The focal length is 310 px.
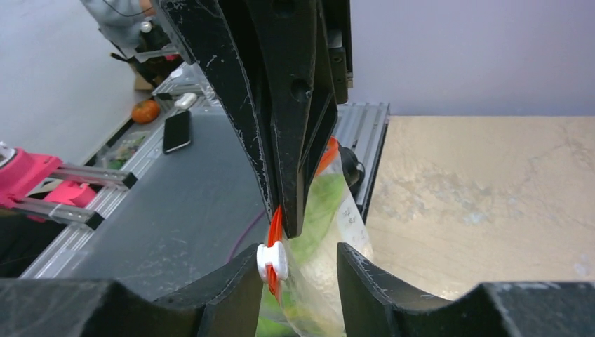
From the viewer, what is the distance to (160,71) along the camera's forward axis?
1683mm

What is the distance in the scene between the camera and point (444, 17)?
49.3 centimetres

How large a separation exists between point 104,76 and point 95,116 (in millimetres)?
324

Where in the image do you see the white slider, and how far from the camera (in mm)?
[272, 260], 120 mm

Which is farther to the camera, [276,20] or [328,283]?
[328,283]

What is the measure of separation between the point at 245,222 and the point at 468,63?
1.570 ft

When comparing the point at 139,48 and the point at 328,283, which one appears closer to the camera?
the point at 328,283

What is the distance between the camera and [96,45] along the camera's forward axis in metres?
2.273

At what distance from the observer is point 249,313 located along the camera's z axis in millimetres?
97

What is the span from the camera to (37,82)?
6.386ft

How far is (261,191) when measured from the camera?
6.03 inches

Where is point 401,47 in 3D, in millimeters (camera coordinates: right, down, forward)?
(181, -228, 553)

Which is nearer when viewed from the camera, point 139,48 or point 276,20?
point 276,20

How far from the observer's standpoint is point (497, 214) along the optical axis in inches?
16.68

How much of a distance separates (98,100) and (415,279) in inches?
106.64

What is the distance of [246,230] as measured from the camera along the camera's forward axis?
507 mm

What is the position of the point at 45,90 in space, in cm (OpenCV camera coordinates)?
(-170.6, -54.3, 199.2)

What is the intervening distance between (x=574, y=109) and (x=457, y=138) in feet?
0.659
